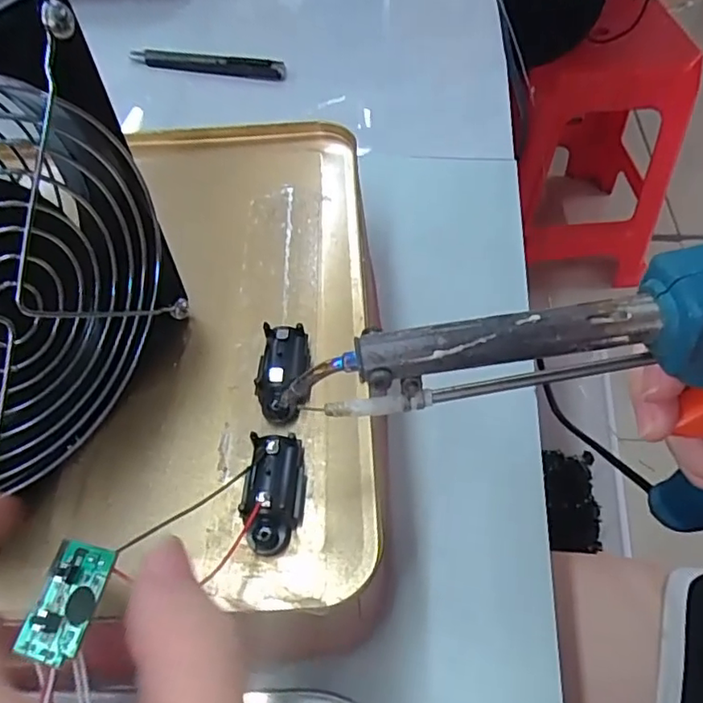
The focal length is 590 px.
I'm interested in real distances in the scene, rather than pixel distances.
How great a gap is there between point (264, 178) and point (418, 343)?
166mm

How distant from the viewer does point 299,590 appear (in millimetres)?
170

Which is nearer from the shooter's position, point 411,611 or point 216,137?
point 411,611

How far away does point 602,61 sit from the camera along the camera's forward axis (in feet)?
3.10

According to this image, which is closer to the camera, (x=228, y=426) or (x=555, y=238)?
(x=228, y=426)

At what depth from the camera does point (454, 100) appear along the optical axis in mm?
452

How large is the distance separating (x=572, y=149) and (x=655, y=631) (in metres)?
1.29

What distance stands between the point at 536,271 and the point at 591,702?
1055mm

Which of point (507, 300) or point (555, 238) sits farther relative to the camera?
point (555, 238)

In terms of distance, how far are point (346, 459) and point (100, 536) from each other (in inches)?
3.12

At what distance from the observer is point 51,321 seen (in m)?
0.17

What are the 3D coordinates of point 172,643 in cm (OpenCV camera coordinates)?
(-3.5, 5.7, 11.5)

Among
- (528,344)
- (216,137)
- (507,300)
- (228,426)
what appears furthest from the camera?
(507,300)

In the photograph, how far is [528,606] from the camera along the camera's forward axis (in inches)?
8.78

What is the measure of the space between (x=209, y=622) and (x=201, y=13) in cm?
57.5

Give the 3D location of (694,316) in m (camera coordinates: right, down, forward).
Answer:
(0.084, -0.009, 0.145)

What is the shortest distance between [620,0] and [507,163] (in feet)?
2.69

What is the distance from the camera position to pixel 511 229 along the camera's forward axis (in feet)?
1.15

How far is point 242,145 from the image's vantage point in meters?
0.30

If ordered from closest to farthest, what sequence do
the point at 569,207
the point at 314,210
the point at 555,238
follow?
the point at 314,210
the point at 555,238
the point at 569,207

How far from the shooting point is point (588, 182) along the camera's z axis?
1509 millimetres

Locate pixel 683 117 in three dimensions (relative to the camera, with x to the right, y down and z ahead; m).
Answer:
(0.598, -0.421, 1.064)

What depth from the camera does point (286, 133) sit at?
0.30 m
